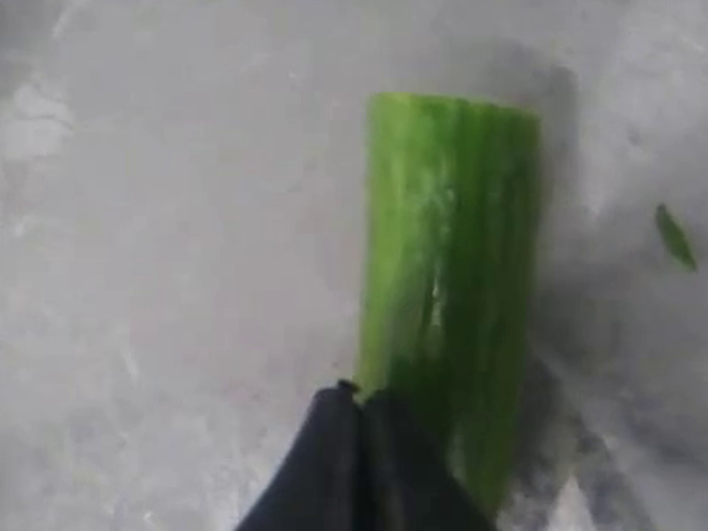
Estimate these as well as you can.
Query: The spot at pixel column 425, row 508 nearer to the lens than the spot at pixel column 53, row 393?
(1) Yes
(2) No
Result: 1
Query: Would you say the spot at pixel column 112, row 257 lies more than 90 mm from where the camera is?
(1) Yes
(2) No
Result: 1
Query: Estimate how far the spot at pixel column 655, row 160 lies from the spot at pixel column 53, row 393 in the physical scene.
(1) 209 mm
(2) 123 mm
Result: 2
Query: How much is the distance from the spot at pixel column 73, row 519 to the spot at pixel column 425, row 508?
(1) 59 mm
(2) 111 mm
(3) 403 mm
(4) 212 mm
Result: 2
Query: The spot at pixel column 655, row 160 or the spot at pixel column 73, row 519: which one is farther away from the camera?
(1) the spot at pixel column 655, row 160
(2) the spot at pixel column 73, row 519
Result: 2
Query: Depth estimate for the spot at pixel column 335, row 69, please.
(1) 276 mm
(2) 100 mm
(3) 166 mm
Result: 3
